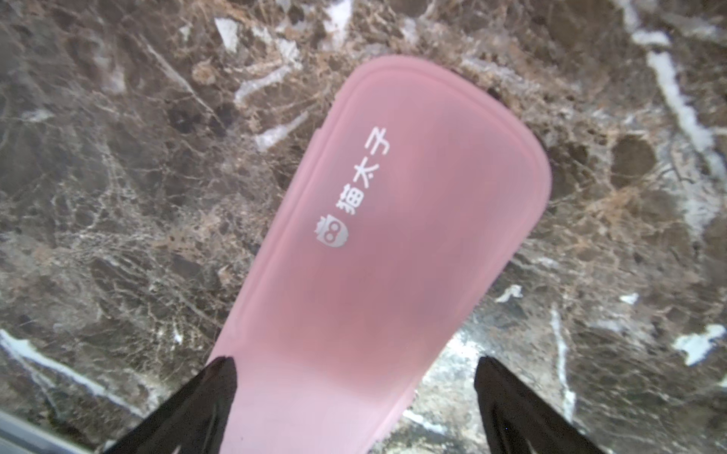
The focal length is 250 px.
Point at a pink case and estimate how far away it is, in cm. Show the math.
Location: (412, 207)
Edges: (272, 225), (455, 330)
Size in the image = √((455 − 272)² + (330 − 225)²) = 211 px
Actual size ≈ 7.2 cm
Distance = focal length × actual size / size in the image = 250 × 7.2 / 211 = 8.5 cm
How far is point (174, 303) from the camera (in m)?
0.116
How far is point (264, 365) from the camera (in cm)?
9.6
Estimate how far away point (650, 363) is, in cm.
10.7
